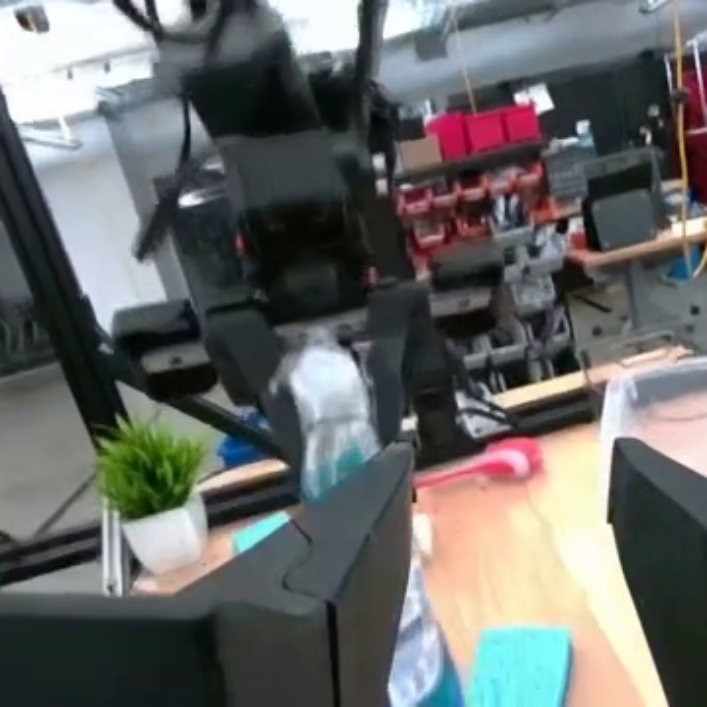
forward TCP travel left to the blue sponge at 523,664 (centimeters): 22
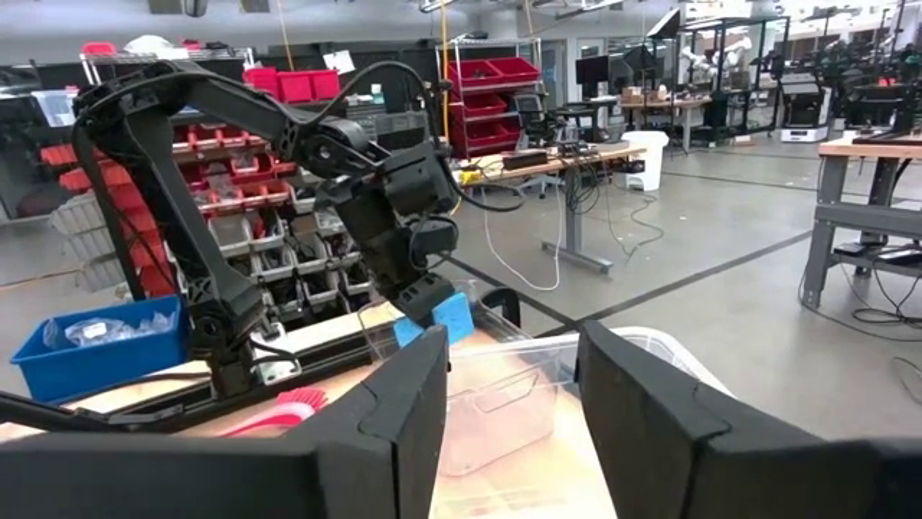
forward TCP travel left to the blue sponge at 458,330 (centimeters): 39
